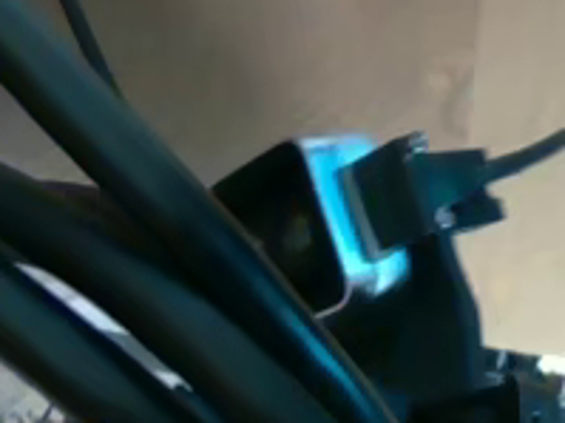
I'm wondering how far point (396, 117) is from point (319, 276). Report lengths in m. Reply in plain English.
As the crow flies, point (319, 276) to point (396, 117) is 0.482m.
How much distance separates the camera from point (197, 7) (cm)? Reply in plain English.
Point (197, 7) is at a depth of 39.8cm.
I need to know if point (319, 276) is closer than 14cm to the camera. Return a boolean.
False
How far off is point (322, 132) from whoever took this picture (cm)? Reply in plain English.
Point (322, 132) lies at roughly 54.8cm from the camera.
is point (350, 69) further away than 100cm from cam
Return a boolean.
False
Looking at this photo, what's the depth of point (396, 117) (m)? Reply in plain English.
Point (396, 117) sits 0.681m from the camera.
